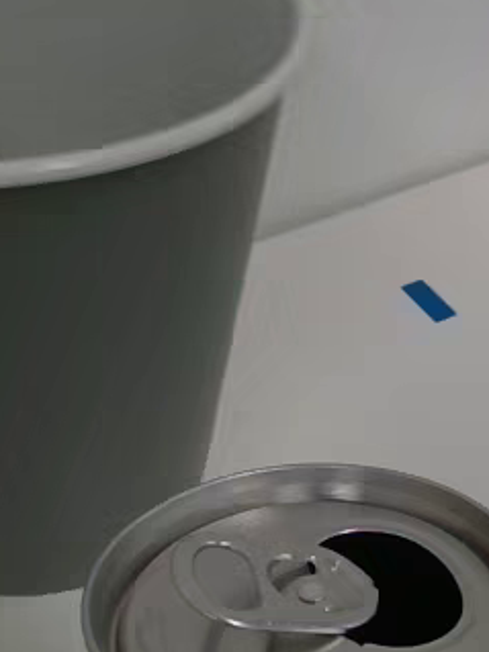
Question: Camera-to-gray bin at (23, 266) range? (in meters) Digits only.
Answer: 0.207

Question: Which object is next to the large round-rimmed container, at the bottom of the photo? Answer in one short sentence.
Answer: An opened drink can is next to the container.

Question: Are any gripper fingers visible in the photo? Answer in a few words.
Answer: No, none visible

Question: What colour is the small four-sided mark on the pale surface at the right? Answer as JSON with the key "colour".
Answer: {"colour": "blue"}

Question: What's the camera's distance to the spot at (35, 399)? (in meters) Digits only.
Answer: 0.251

